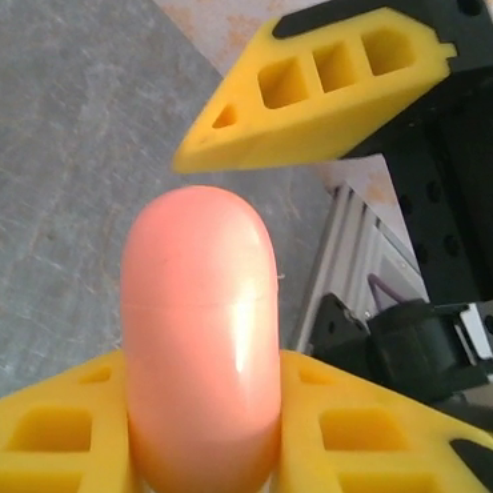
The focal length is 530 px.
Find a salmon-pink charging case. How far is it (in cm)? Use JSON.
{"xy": [197, 309], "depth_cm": 6.1}
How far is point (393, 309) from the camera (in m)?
0.42
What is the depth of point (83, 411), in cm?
6.7
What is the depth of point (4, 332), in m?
0.32
